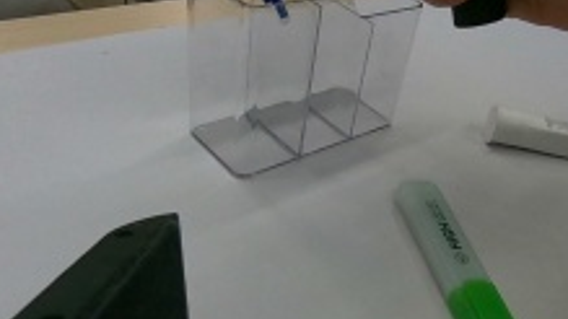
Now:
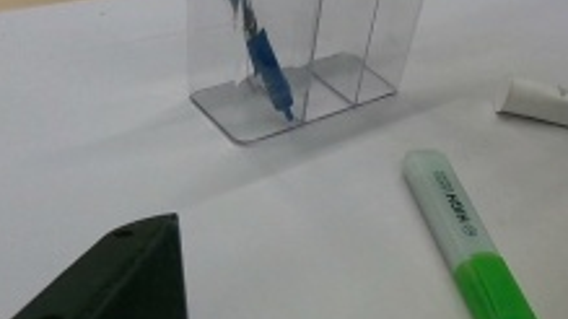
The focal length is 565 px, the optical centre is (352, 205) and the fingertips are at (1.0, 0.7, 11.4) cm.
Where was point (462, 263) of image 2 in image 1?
[455, 290]
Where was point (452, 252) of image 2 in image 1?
[445, 279]
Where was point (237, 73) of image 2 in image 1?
[236, 108]
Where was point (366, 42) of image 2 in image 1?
[360, 78]
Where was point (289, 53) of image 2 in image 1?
[286, 88]
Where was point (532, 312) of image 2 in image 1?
out of view
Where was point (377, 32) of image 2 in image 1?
[370, 68]
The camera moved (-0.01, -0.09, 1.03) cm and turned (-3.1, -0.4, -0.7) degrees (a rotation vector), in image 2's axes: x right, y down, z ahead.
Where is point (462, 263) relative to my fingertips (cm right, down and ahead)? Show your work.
In image 1: (455, 290)
Lens distortion: small
Without the rotation = (455, 290) rotated by (3.1, 0.4, 0.7) degrees = (458, 260)
Shift in x = 458 − 462 = -4 px, too small to triangulate
Depth by eye ≈ 25.9 cm
Right of the camera = (x − centre x) × depth ÷ focal length = (462 − 352) × 25.9 ÷ 565 = 5.0 cm
Down from the camera = (y − centre y) × depth ÷ focal length = (263 − 205) × 25.9 ÷ 565 = 2.7 cm
From the fingertips = (right, down, depth) − fingertips = (5.0, 2.7, 25.9) − (1.0, 0.7, 11.4) = (4.0, 2.0, 14.5) cm
Is that point where the fingertips would close? no
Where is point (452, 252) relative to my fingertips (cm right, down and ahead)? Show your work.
In image 1: (445, 279)
Lens distortion: small
Without the rotation = (445, 279) rotated by (3.1, 0.4, 0.7) degrees = (448, 249)
Shift in x = 448 − 452 = -4 px, too small to triangulate
Depth by eye ≈ 26.6 cm
Right of the camera = (x − centre x) × depth ÷ focal length = (452 − 352) × 26.6 ÷ 565 = 4.7 cm
Down from the camera = (y − centre y) × depth ÷ focal length = (252 − 205) × 26.6 ÷ 565 = 2.2 cm
From the fingertips = (right, down, depth) − fingertips = (4.7, 2.2, 26.6) − (1.0, 0.7, 11.4) = (3.7, 1.5, 15.2) cm
Is that point where the fingertips would close? no
